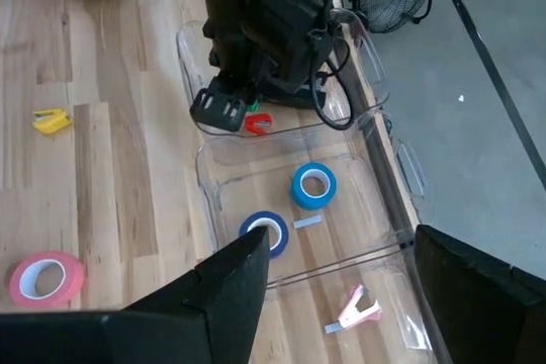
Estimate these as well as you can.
how far is the pink stapler remover at pixel <353, 316> off the gripper line vertically in the hand cam
[inches]

9.9 in down

How far is the pink stapler remover at pixel <353, 316> beyond where the jaws currently end, along the gripper axis in inches?

9.2 in

lateral offset of the pink stapler remover at pixel <353, 316> from the gripper fingers in inches?

1.5 in right

